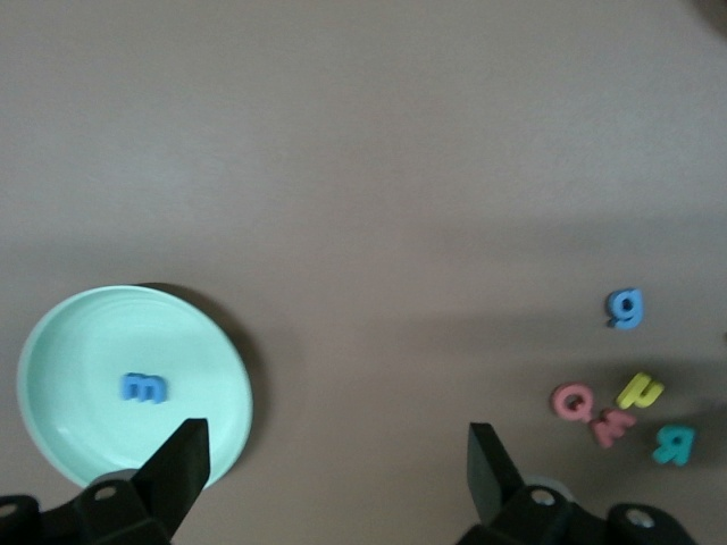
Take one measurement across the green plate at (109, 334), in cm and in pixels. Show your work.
Actual span ≈ 20.0 cm
Opposite edges: (18, 387), (249, 385)
Span in the image = √((249 - 18)² + (387 - 385)²) = 231 px
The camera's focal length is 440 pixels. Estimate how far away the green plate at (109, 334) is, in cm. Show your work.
Distance = focal length × actual span / span in the image = 440 × 20.0 / 231 = 38.1 cm
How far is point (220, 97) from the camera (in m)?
0.354
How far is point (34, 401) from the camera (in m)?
0.382
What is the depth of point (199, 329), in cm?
37.9
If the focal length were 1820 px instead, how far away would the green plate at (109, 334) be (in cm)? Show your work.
Distance = focal length × actual span / span in the image = 1820 × 20.0 / 231 = 157.6 cm
